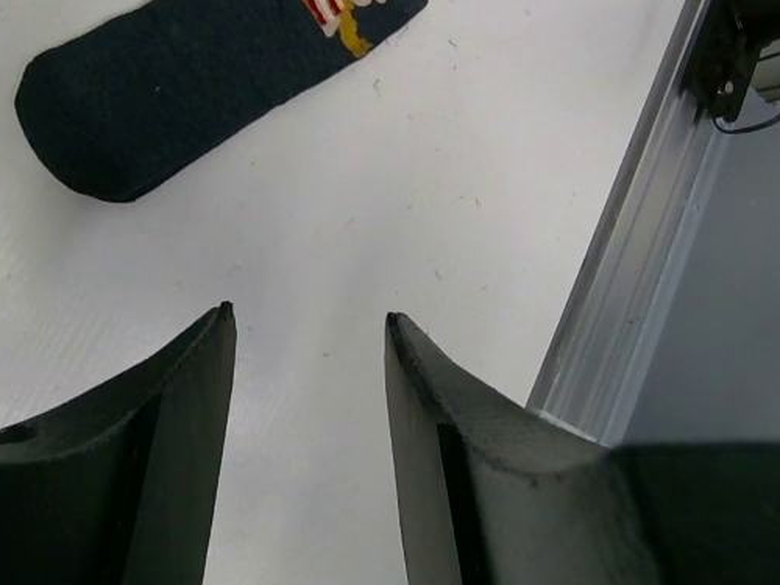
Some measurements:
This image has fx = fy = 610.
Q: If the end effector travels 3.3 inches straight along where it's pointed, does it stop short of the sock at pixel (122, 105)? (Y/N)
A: Y
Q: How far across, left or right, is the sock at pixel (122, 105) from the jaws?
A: 10.3 centimetres left
